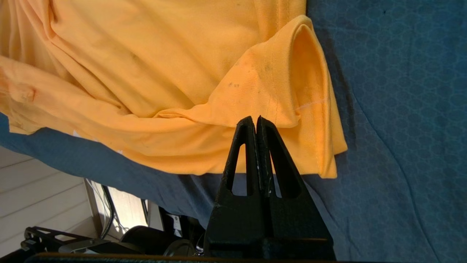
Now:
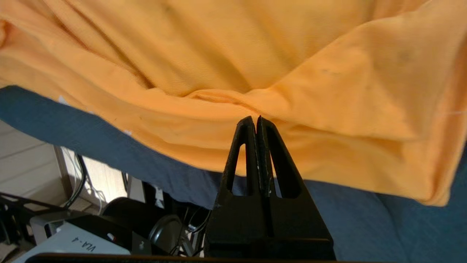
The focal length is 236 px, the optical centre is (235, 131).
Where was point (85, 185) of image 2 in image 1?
[114, 222]
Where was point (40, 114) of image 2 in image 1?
[63, 149]
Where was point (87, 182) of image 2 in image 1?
[115, 220]
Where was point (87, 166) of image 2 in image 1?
[114, 202]
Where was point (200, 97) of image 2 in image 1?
[160, 116]
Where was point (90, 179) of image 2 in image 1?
[118, 216]
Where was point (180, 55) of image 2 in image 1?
[146, 87]
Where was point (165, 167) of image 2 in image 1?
[154, 181]
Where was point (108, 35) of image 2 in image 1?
[101, 80]
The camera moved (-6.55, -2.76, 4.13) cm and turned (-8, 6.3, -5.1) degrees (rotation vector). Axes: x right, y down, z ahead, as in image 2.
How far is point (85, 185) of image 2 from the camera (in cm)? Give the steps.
Same point in image 1: (114, 222)
Lens distortion: small
Corrected for the turn = (114, 222) rotated by (8, -6.3, 5.1) degrees = (78, 178)
Shift in x = 78 − 85 = -7 px, too small to triangulate
Estimated depth ≈ 132.7 cm
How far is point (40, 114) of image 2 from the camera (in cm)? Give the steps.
Same point in image 1: (63, 149)
Lens distortion: small
Corrected for the turn = (63, 149) rotated by (8, -6.3, 5.1) degrees = (19, 98)
Shift in x = 19 − 40 = -21 px
Pixels from centre = 19 − 235 = -216 px
Depth = (focal length × move right − pixels from centre × move ahead) ÷ shift = (236 × (-6.55) − (-216) × 4.13) ÷ (-21) = (-1545.8 − (-892.08)) ÷ (-21) = -653.72 ÷ (-21) = 31.1 cm
